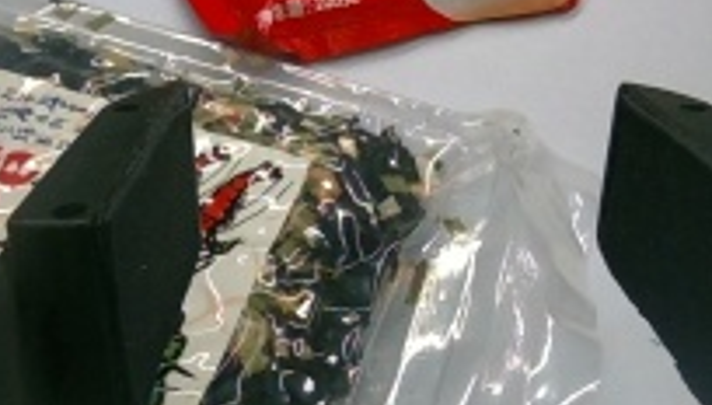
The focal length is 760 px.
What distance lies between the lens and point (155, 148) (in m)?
0.090

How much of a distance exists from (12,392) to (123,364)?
0.061 feet

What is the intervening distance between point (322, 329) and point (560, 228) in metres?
0.077

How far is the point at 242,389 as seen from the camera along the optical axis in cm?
16.5

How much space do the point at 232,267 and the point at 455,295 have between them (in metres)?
0.054

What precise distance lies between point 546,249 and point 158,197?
13.2cm

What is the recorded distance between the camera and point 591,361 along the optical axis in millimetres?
174

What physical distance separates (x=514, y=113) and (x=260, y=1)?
8.9cm

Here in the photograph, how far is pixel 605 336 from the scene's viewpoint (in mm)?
201

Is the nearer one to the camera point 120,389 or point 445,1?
point 120,389

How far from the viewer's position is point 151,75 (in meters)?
0.227

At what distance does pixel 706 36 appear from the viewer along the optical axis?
11.35 inches

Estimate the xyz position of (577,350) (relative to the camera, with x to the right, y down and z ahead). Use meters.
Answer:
(0.051, 0.034, 0.175)

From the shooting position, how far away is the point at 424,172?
217mm

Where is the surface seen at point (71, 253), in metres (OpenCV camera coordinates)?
(-0.028, 0.005, 0.075)

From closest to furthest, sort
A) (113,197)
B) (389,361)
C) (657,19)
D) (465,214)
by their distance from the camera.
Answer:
(113,197) → (389,361) → (465,214) → (657,19)

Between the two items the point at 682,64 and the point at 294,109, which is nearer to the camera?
the point at 294,109

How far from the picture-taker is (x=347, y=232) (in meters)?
0.197

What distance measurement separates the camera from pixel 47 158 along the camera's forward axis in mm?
198

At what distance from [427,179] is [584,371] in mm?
69

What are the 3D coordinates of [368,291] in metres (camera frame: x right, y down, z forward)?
(0.003, 0.022, 0.188)

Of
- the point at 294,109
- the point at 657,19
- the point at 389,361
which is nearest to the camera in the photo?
the point at 389,361

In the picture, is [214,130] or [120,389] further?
[214,130]
